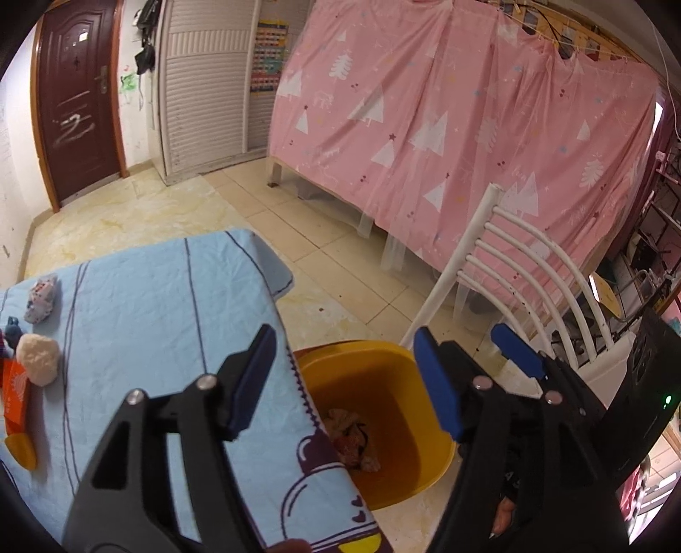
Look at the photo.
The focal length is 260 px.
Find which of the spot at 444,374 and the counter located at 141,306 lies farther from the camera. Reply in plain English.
It would be the counter located at 141,306.
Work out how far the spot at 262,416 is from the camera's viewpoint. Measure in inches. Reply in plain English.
It's about 6.7 inches away.
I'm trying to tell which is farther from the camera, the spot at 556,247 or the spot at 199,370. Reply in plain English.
The spot at 556,247, by depth.
